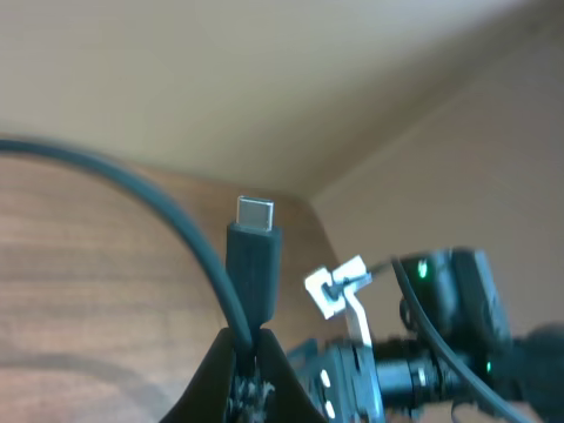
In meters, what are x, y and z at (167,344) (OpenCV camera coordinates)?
(-0.165, 0.192, 0.535)

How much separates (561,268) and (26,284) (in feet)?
2.856

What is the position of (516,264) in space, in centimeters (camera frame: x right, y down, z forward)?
(45.4, 10.4, 77.6)

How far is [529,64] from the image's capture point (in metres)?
0.803

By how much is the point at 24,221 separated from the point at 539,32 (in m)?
0.989

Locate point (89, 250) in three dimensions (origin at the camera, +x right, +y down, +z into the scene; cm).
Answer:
(-27.7, 5.7, 52.7)

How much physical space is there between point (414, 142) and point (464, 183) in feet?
0.501

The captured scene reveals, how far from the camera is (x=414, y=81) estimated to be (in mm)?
821

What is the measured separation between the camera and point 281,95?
27.62 inches

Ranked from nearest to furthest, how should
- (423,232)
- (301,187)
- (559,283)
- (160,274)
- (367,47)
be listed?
(160,274) → (367,47) → (559,283) → (423,232) → (301,187)

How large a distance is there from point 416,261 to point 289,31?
1.354 ft

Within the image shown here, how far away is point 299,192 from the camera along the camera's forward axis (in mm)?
1033

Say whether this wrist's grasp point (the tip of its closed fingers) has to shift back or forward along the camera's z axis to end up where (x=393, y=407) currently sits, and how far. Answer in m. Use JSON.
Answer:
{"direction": "forward", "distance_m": 0.223}

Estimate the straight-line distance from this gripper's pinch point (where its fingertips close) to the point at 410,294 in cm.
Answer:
27.7

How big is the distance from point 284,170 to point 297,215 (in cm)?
14.2

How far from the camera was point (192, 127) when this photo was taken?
26.73 inches

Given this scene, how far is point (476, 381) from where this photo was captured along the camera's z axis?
0.977 feet

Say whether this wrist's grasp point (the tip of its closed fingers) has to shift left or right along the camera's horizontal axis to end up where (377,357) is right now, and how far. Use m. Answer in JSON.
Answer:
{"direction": "right", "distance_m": 0.087}

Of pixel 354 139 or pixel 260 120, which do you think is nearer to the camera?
pixel 260 120

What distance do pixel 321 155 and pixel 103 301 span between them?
0.598 metres

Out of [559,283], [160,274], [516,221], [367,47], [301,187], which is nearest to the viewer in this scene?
[160,274]

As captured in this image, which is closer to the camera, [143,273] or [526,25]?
[143,273]

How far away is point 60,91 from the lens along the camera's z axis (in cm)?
51.3

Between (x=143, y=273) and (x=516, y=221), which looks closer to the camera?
(x=143, y=273)

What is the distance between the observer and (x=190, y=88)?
60.3 cm

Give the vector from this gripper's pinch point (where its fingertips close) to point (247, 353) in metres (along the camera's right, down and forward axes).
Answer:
(0.001, -0.001, -0.007)

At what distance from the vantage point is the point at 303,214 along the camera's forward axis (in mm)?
1038
